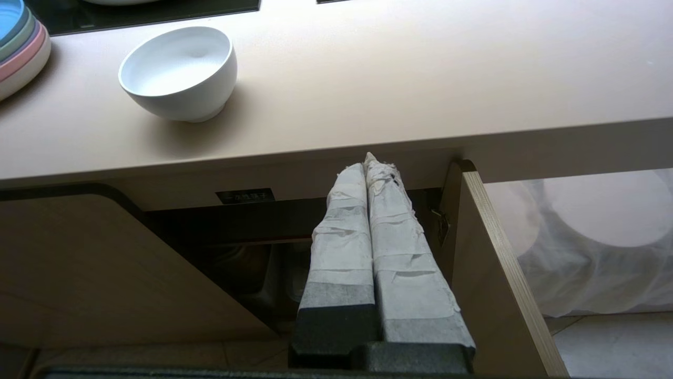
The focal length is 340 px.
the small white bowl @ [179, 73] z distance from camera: 39 cm.
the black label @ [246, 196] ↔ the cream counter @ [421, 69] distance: 25 cm.
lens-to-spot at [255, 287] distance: 91 cm.
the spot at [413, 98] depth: 36 cm.
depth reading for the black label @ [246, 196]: 42 cm.
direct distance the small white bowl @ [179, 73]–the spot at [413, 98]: 27 cm.
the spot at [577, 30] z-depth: 40 cm.
